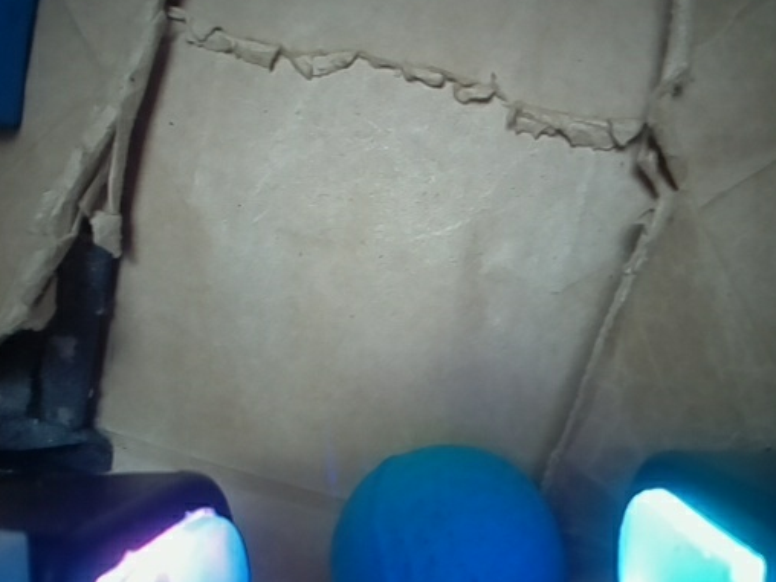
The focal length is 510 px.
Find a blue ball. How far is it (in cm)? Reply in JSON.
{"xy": [448, 556], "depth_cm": 7.4}
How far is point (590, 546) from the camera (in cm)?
10.3
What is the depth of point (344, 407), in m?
0.110
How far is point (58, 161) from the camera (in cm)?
11.0
